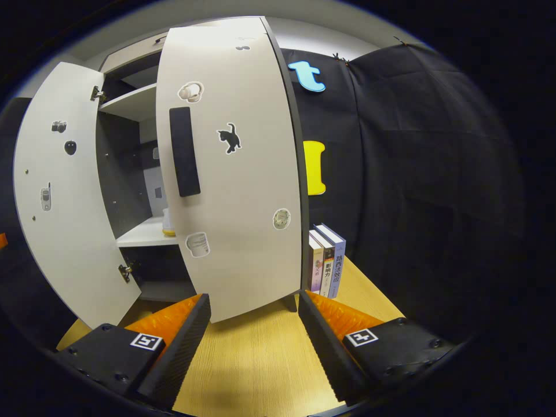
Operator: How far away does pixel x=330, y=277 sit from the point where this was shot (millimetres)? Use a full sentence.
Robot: The range from the camera to pixel x=330, y=277 is 523 millimetres.
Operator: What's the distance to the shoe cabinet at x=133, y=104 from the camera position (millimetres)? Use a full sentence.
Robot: The shoe cabinet at x=133, y=104 sits 327 millimetres from the camera.
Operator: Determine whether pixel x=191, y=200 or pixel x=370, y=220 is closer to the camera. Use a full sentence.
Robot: Between pixel x=191, y=200 and pixel x=370, y=220, the one closer to the camera is pixel x=191, y=200.
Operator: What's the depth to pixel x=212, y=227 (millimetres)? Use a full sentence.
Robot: Pixel x=212, y=227 sits 285 millimetres from the camera.
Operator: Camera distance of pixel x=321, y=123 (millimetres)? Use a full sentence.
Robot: From where the picture was taken, pixel x=321, y=123 is about 843 millimetres away.
